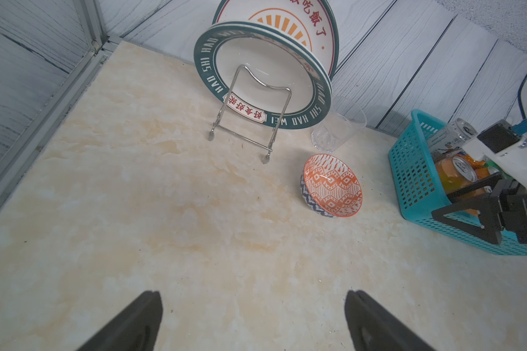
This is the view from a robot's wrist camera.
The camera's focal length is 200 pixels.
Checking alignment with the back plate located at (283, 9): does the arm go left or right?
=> right
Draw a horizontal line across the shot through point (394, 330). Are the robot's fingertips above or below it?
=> above
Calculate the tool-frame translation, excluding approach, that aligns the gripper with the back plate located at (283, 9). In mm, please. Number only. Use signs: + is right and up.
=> [50, 162]
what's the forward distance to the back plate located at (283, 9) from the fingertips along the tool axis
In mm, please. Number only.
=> 285
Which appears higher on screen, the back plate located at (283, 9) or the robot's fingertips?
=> the back plate located at (283, 9)
